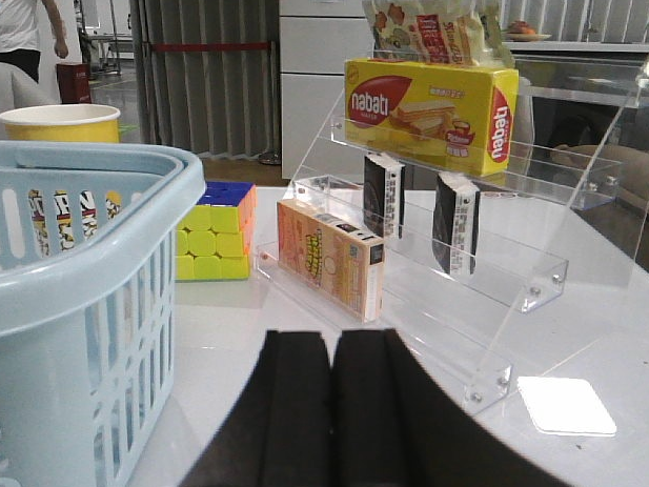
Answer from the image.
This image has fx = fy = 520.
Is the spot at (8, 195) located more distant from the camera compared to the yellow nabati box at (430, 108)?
no
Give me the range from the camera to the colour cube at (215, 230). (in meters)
0.554
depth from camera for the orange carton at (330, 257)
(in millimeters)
513
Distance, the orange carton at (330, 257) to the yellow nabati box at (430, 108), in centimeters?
17.1
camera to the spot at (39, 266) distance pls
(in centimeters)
18.8
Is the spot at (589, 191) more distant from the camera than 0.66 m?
no
